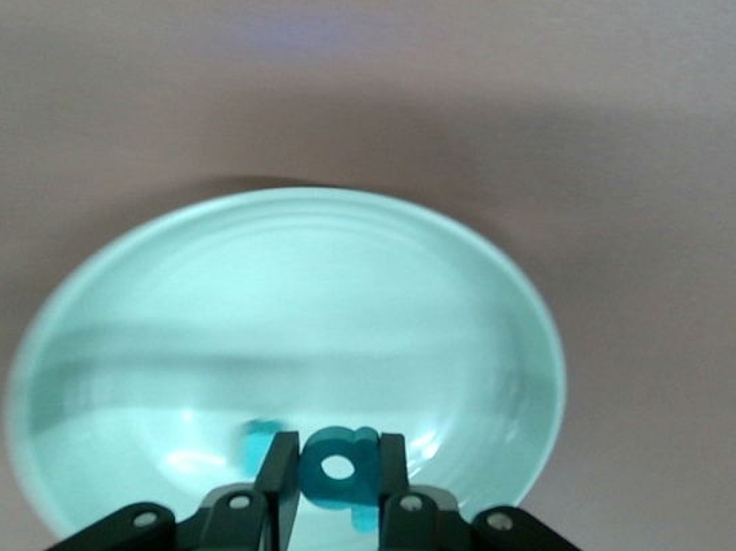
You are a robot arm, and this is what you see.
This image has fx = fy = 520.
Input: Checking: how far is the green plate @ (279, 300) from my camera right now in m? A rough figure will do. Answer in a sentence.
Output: The distance from the camera to the green plate @ (279, 300) is 0.19 m.
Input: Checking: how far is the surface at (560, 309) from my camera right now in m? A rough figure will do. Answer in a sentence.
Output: The distance from the camera to the surface at (560, 309) is 0.21 m.
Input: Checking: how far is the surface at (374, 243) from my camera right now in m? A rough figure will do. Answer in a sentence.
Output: The distance from the camera to the surface at (374, 243) is 0.18 m.
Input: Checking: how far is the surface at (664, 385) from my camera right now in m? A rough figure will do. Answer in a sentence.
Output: The distance from the camera to the surface at (664, 385) is 0.24 m.
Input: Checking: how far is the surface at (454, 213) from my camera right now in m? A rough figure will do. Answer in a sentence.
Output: The distance from the camera to the surface at (454, 213) is 0.19 m.
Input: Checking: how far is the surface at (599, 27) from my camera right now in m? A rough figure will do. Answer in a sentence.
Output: The distance from the camera to the surface at (599, 27) is 0.17 m.
